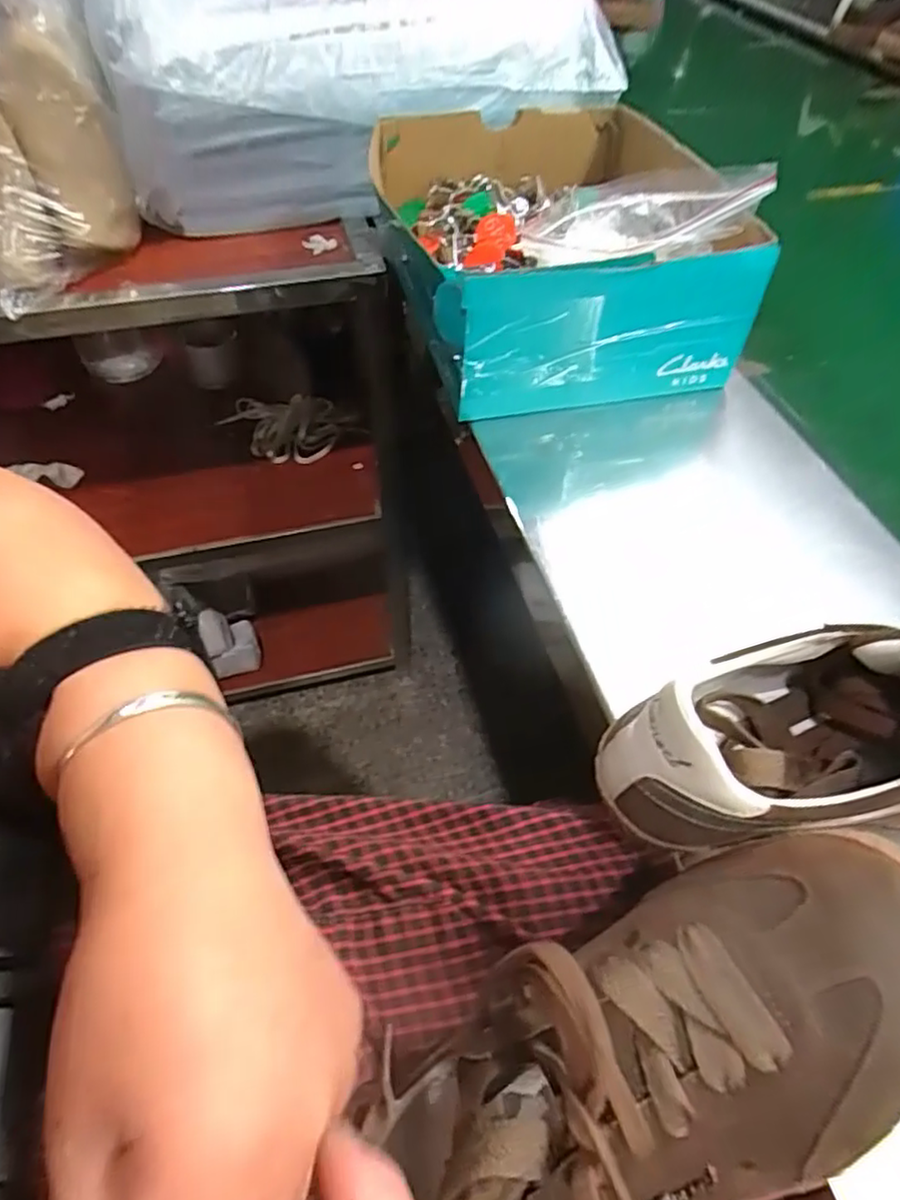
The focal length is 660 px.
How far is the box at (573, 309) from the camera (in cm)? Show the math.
Endpoints: (382, 249), (779, 249)
Physical span ≈ 32.8 cm
Span in pixels = 779 − 382 = 397 px
Distance from the camera = focal length × physical span / span in pixels = 660 × 32.8 / 397 = 54.5 cm
